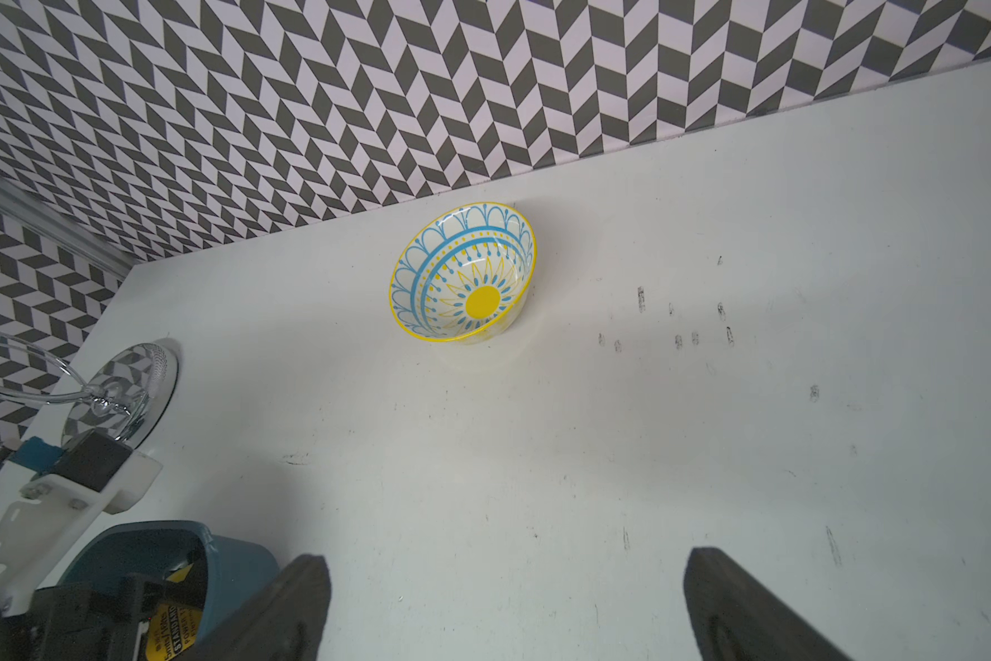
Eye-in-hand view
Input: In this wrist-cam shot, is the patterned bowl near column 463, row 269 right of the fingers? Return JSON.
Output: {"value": false}
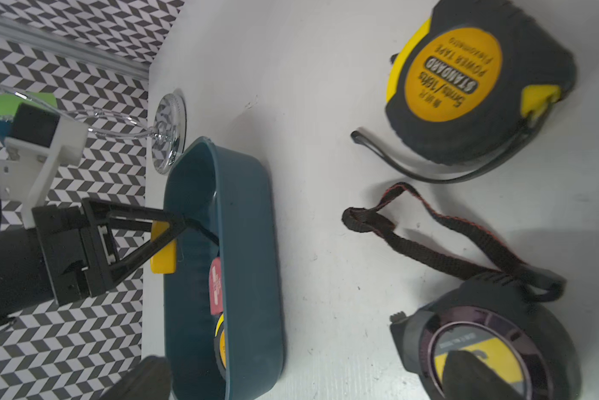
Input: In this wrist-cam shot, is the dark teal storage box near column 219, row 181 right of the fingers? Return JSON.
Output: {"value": false}
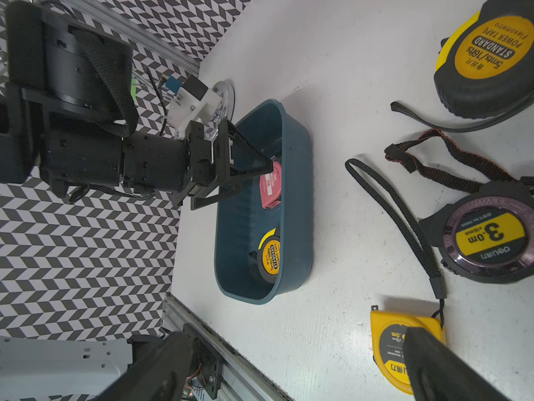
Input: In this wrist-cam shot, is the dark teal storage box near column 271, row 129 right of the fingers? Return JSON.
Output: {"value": false}
